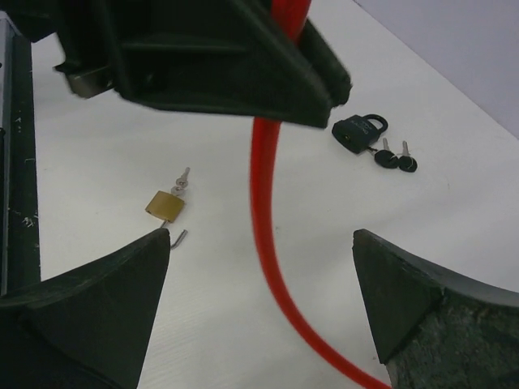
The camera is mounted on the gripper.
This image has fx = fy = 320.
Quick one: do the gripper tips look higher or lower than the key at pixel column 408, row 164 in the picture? Lower
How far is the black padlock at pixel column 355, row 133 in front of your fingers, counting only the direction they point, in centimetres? 28.5 centimetres
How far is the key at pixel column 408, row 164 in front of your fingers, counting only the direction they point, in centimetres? 24.8 centimetres
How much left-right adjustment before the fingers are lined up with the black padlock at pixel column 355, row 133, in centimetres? Right: 13.4 centimetres
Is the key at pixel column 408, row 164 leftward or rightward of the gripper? Right
